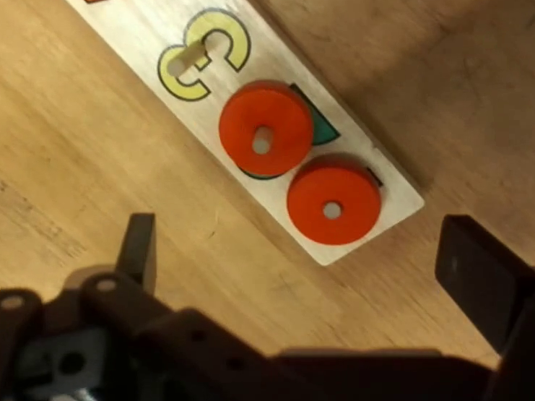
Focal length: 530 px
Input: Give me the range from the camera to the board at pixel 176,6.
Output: It's about 21.1 cm away.
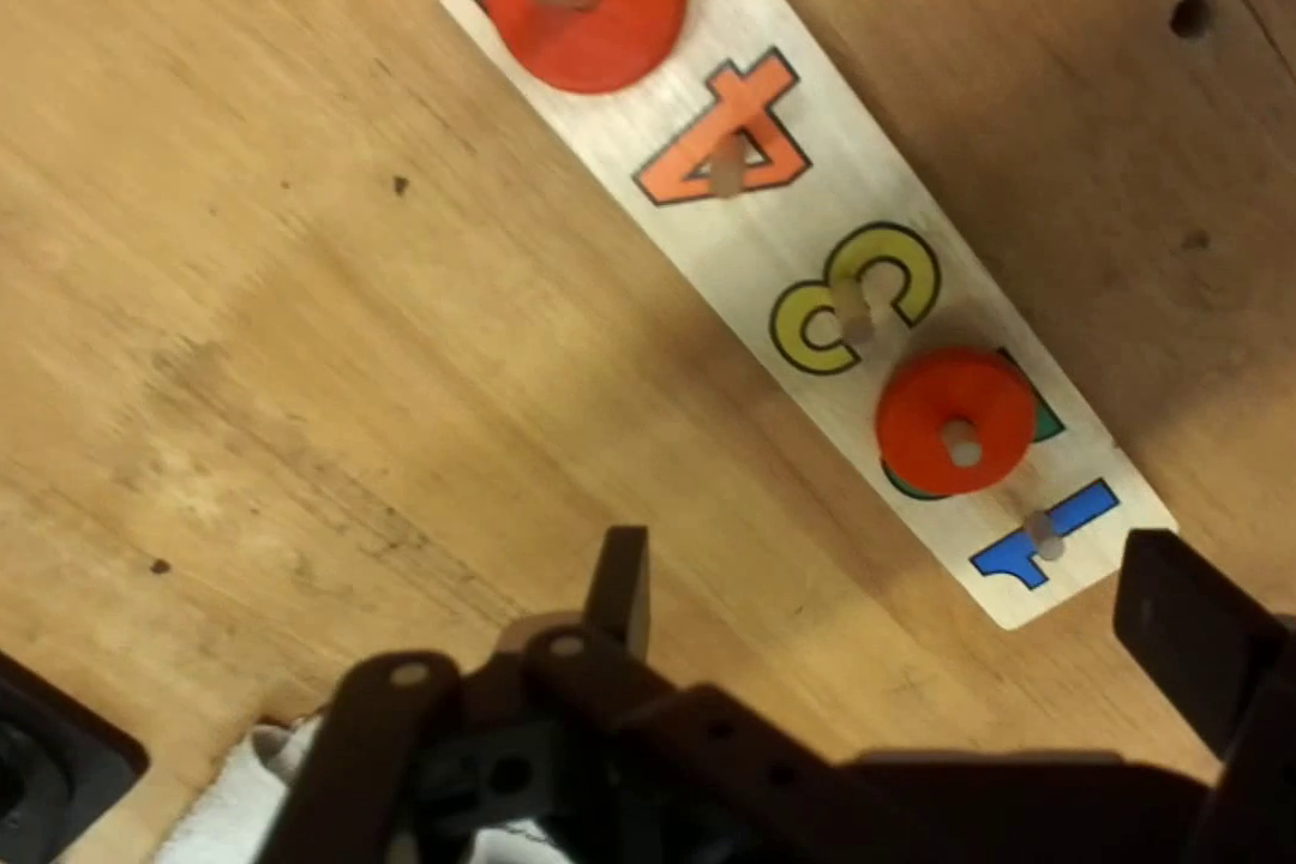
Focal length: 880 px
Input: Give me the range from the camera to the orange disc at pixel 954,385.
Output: It's about 21.0 cm away.
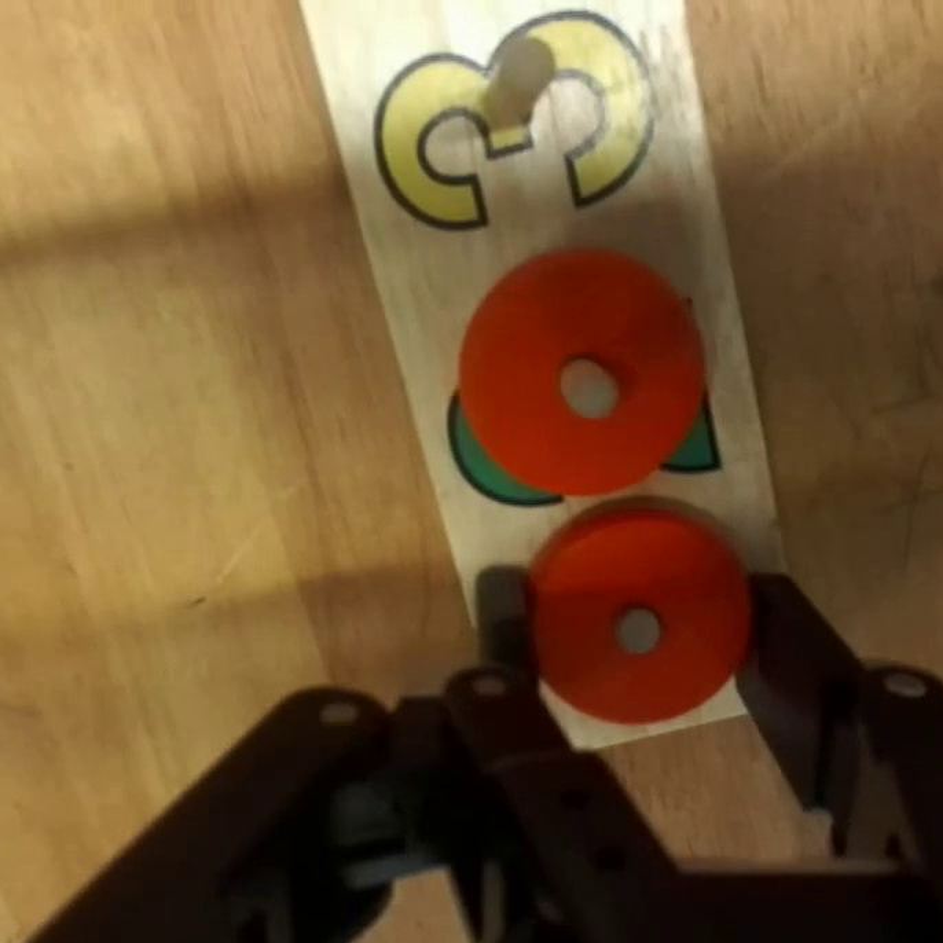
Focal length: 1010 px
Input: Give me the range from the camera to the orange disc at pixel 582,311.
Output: It's about 14.9 cm away.
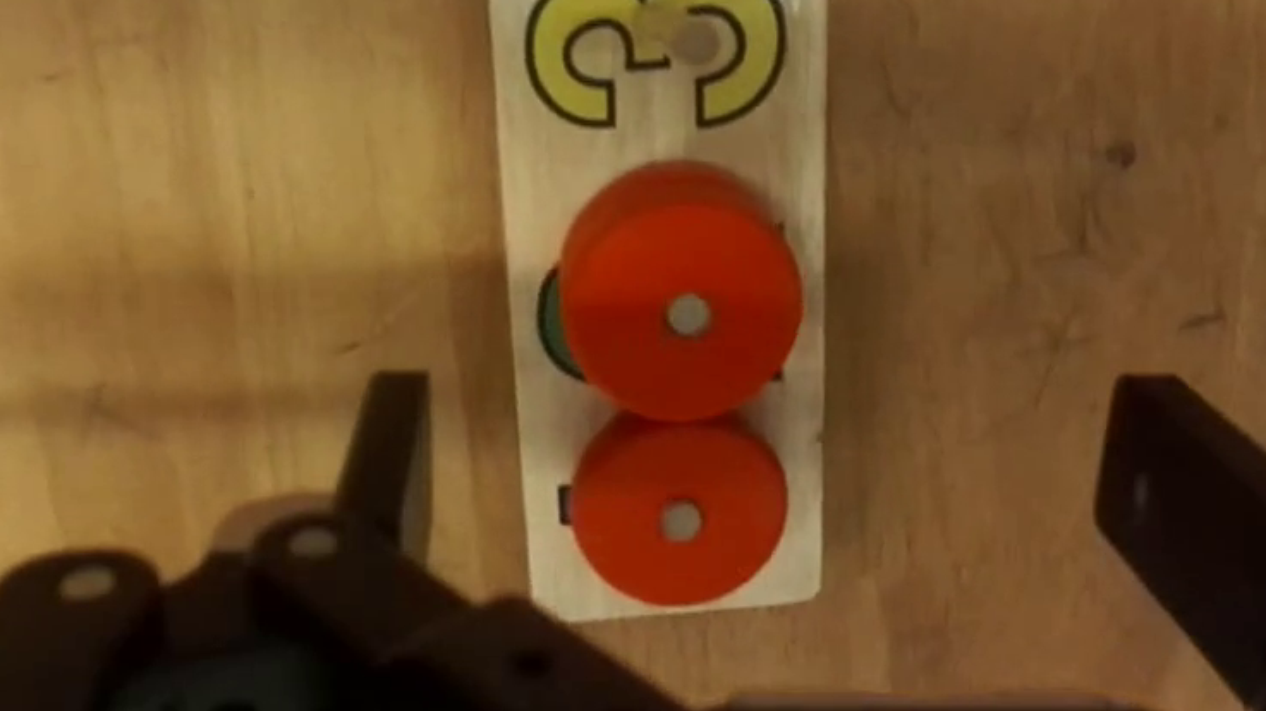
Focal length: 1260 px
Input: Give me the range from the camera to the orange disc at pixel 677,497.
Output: It's about 21.1 cm away.
